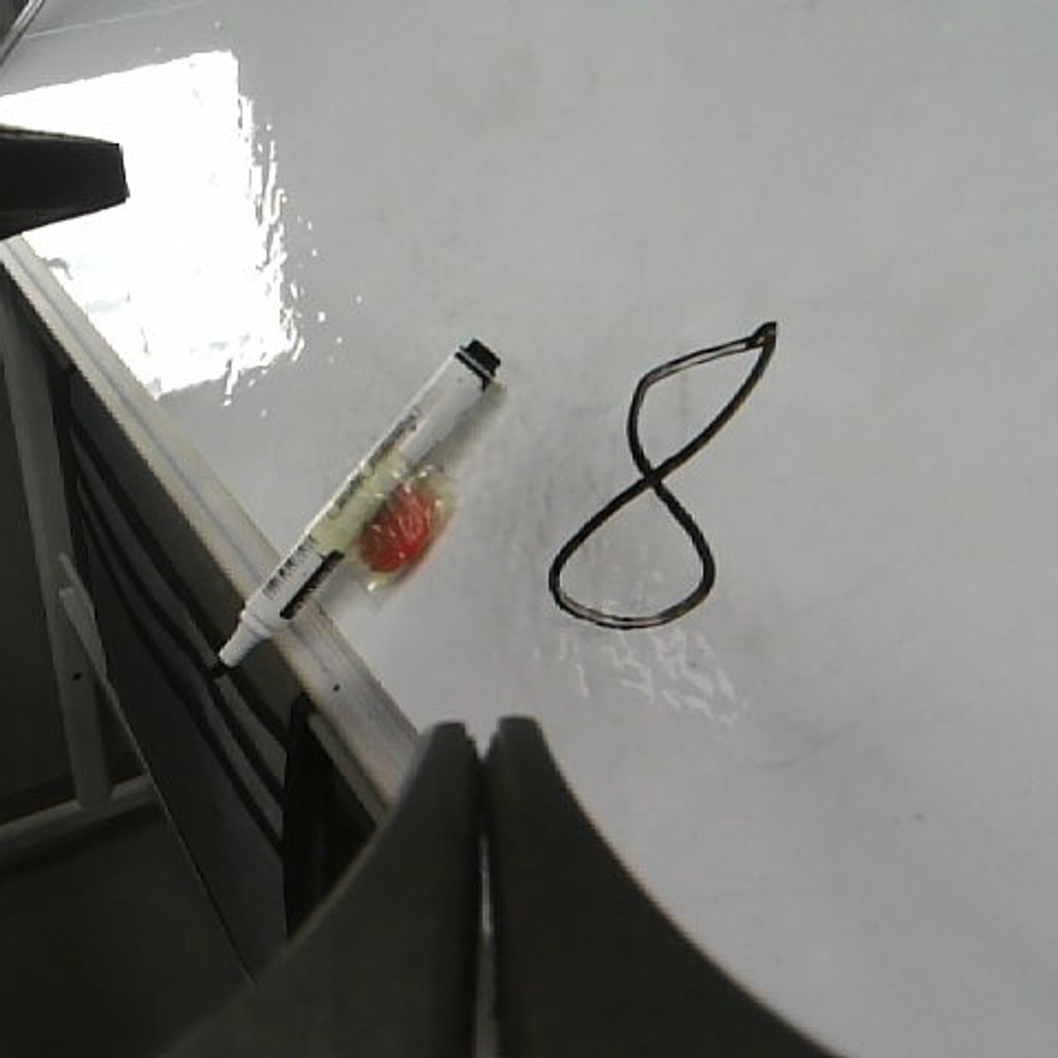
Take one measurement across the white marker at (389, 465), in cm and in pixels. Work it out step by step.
Real span ~ 13.3 cm
Opposite edges: (220, 663), (488, 350)
Apparent span = sqrt((488 - 220)**2 + (663 - 350)**2) = 412 px
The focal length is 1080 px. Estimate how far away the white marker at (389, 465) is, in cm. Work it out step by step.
Depth = focal length * real span / apparent span = 1080 * 13.3 / 412 = 34.9 cm
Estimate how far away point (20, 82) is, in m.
0.78
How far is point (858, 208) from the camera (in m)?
0.30
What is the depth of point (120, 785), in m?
1.27
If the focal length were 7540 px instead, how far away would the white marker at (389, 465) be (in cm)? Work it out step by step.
Depth = focal length * real span / apparent span = 7540 * 13.3 / 412 = 243.4 cm
